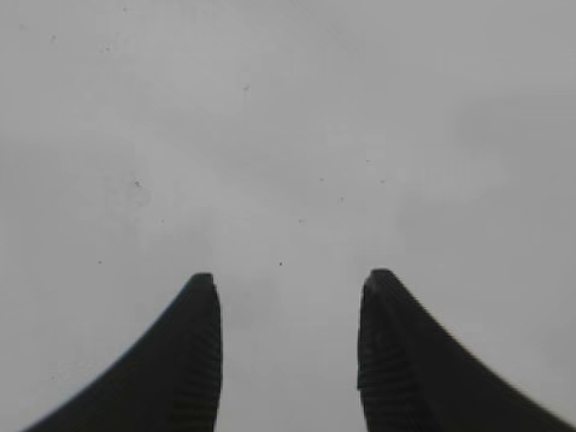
[request] The spot at pixel (457, 380) vs the spot at pixel (564, 219): is the first one farther from the camera? (yes/no)
[reply] No.
[request] Is the spot at pixel (416, 33) nearer the camera than the spot at pixel (417, 401), or is it the reverse? Use a full sentence.
[reply] Between the spot at pixel (417, 401) and the spot at pixel (416, 33), the nearer to the camera turns out to be the spot at pixel (417, 401).
[request] What's the distance from my viewpoint to the spot at pixel (395, 58) (mm)? Use a full sentence.
[reply] The camera sees the spot at pixel (395, 58) at a depth of 266 millimetres.
[request] Estimate how far from the lens the spot at pixel (539, 237) is. (Unit: mm) Use a full sentence.
[reply] The photo places the spot at pixel (539, 237) at a depth of 293 millimetres.
